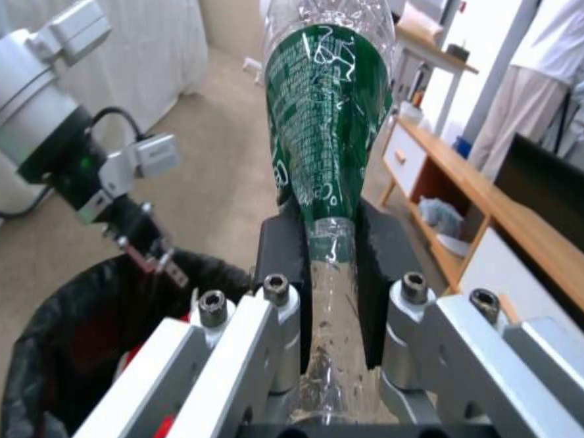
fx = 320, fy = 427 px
Can you tell me which is farther away, the spot at (x=156, y=89) or the spot at (x=118, y=63)?
Answer: the spot at (x=156, y=89)
Distance, the spot at (x=248, y=180) to the spot at (x=156, y=89)?
Answer: 0.51 m
In three-dimensional space, how far apart are the spot at (x=235, y=5) and the spot at (x=403, y=174)?
Answer: 2.30 m
